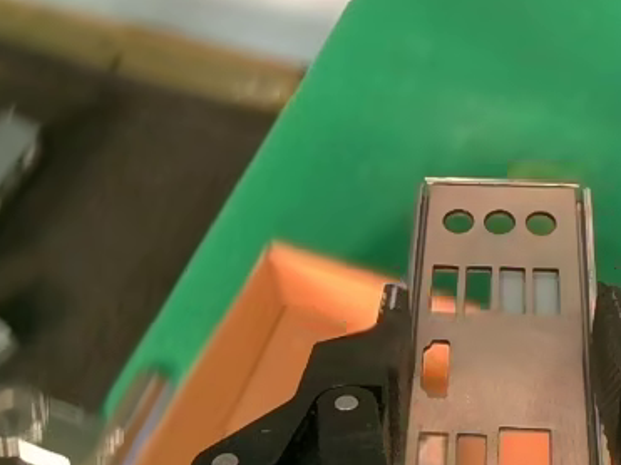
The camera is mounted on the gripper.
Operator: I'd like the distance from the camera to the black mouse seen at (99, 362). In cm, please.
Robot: Black mouse not visible.
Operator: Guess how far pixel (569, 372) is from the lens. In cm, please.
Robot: 15.3 cm.
